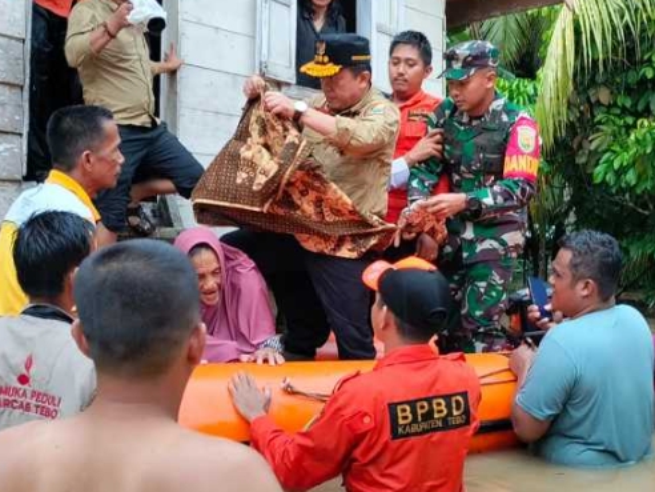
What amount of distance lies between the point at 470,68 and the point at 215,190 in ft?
4.40

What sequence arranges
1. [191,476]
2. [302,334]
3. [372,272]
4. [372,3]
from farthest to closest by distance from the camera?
[372,3]
[302,334]
[372,272]
[191,476]

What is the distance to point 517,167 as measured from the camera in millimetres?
4122

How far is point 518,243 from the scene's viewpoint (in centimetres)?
425

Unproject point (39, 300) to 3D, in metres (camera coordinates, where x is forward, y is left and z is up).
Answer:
(2.34, 0.77, -0.14)

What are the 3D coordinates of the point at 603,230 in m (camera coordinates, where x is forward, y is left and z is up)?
(11.39, -3.55, 0.21)

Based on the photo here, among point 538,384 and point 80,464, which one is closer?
point 80,464

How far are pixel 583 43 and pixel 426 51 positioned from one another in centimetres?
524

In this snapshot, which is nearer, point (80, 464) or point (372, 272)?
point (80, 464)

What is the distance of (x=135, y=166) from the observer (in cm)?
476

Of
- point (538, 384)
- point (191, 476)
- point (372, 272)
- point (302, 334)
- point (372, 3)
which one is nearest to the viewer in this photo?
point (191, 476)

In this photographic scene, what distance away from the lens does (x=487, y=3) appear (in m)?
7.97

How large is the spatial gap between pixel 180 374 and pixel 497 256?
297 centimetres

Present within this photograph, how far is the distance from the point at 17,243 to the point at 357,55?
1851mm

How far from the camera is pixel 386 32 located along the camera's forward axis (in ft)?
22.2

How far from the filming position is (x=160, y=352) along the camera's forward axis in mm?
1396

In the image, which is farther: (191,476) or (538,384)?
(538,384)

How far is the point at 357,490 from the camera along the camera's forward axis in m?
2.59

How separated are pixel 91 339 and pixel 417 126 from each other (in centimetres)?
348

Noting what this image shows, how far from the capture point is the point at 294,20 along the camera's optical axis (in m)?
6.05

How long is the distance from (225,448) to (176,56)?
4.42 m

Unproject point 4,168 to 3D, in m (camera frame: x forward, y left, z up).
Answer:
(4.82, 1.77, 0.42)

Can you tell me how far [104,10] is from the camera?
4.68m
